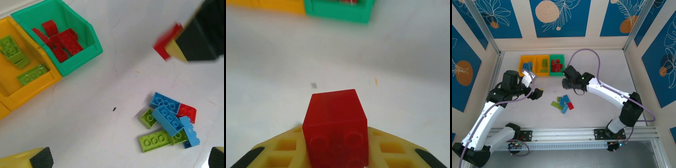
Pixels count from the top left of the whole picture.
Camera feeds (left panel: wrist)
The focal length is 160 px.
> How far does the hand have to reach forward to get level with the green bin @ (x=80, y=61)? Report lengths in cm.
~30.0 cm.
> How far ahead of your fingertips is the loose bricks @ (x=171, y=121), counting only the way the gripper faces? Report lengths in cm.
~21.4 cm.
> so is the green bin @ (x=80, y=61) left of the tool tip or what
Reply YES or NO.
YES.
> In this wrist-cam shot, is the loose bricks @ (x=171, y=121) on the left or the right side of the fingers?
Right.
